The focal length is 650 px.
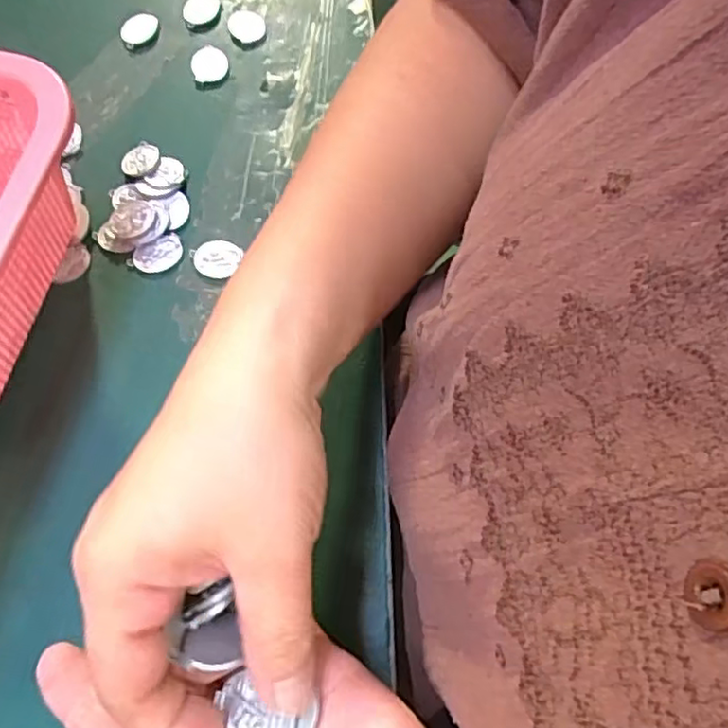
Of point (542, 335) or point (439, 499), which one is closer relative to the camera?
point (542, 335)

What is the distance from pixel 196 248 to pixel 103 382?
0.267 feet

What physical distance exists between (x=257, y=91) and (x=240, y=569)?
11.30 inches

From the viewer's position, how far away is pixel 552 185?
167 mm

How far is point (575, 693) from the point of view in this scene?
6.03 inches

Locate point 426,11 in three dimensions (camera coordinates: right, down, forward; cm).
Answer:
(2.5, -14.2, 25.0)

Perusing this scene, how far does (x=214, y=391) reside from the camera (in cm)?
19.0

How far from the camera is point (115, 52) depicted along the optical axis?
1.266 feet

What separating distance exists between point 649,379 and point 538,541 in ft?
0.172

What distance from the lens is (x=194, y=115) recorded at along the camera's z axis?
0.367 metres

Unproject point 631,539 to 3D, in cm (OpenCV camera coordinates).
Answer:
(6.0, 3.9, 14.7)

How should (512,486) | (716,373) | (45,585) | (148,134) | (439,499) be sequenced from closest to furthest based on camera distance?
1. (716,373)
2. (512,486)
3. (439,499)
4. (45,585)
5. (148,134)

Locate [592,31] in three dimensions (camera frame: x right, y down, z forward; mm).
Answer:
(66, -97, 180)

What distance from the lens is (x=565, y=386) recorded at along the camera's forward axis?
161mm

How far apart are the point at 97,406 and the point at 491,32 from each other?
23.9 centimetres

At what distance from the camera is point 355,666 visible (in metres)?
0.226

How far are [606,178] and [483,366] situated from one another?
59 mm

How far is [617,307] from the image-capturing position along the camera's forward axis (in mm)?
148

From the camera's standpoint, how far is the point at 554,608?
163 mm

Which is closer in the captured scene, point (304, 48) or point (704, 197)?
point (704, 197)

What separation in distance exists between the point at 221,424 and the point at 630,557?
0.110 metres

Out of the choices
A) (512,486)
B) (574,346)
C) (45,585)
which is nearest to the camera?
(574,346)

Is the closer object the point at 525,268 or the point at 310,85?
the point at 525,268
